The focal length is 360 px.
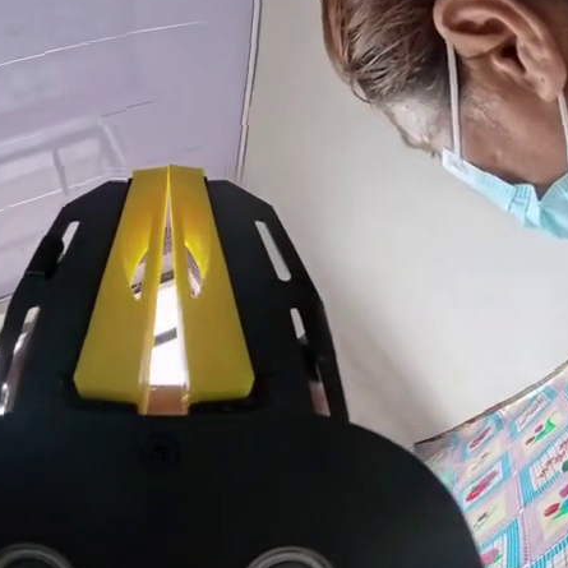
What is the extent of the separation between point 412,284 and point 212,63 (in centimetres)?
174.4

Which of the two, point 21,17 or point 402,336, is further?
point 402,336

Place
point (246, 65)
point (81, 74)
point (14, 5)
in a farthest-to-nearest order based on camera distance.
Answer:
1. point (246, 65)
2. point (81, 74)
3. point (14, 5)

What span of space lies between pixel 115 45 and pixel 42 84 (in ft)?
1.446

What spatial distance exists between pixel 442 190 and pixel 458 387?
1.083 m

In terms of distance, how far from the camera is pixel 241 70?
6.846 feet

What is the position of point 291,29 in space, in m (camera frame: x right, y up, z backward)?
(0.128, 1.417, -1.745)

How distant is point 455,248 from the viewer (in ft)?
5.520

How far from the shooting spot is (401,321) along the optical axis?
215.3cm

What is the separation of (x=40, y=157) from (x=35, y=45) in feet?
2.250

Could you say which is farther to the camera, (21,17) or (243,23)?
(243,23)

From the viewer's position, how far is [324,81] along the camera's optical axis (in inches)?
70.58

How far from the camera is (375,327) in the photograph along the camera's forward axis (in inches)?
92.22

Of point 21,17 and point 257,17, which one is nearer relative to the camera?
point 21,17

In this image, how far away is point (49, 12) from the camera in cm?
102.6

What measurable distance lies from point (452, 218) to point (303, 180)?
3.415ft

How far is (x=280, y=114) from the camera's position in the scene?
219.0 cm

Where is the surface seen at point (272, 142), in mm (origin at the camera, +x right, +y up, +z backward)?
(-53, 966, -2386)

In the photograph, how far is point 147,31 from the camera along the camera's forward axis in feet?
4.729

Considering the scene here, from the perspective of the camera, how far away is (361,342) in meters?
2.507

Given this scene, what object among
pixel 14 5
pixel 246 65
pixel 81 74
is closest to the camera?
pixel 14 5

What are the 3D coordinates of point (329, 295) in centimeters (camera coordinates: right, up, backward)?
(31.8, -8.6, -257.8)

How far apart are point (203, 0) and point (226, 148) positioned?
1.162m
